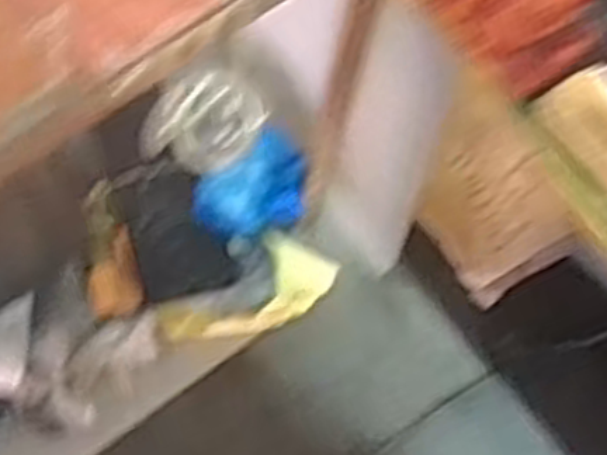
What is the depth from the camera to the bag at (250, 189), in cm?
127.2
